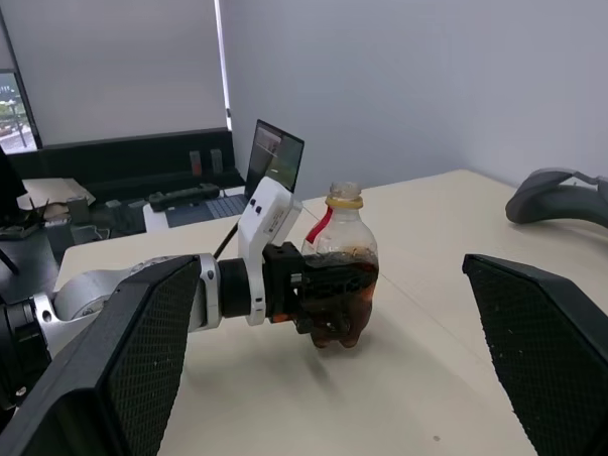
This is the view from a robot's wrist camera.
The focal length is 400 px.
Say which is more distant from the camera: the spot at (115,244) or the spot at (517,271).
the spot at (115,244)
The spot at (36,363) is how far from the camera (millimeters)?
255mm
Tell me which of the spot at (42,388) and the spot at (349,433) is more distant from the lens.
the spot at (349,433)
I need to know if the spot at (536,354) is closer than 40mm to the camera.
no
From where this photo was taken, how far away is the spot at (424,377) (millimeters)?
342mm
